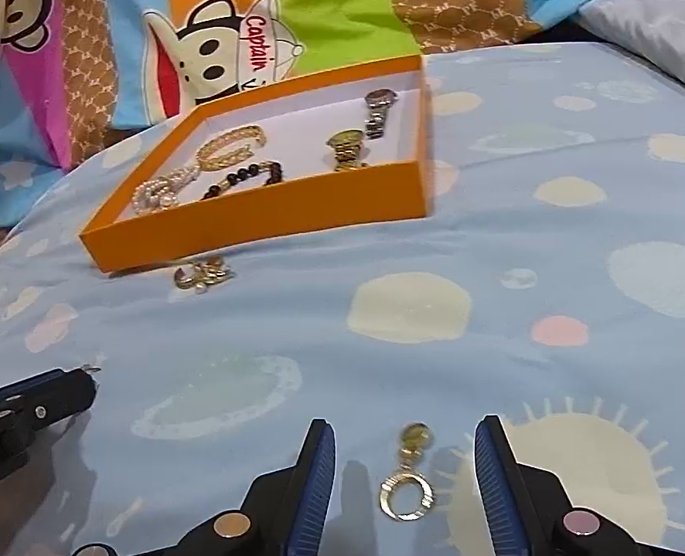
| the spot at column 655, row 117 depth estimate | 25.5 centimetres |
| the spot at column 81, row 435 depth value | 18.6 centimetres |
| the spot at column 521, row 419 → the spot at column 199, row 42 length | 58.0 centimetres |
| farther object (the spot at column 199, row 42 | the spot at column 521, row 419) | the spot at column 199, row 42 |
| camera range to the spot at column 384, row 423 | 14.9 centimetres |
